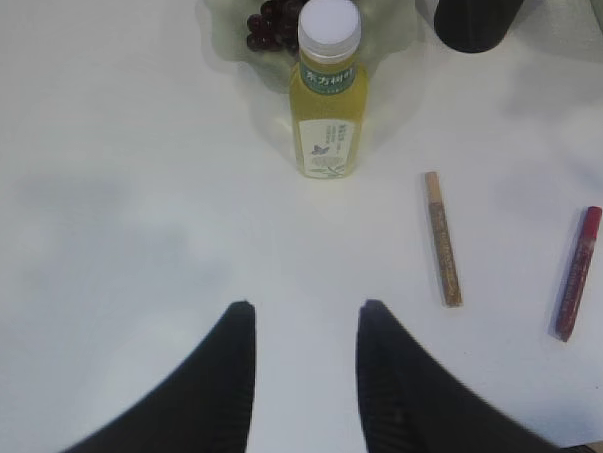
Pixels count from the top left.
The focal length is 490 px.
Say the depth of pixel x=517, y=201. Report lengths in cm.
Its depth is about 47.9 centimeters.
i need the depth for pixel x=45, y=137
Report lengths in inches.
Depth: 20.3 inches.
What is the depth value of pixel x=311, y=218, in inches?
Estimated at 18.9 inches.
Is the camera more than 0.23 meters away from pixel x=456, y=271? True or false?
true
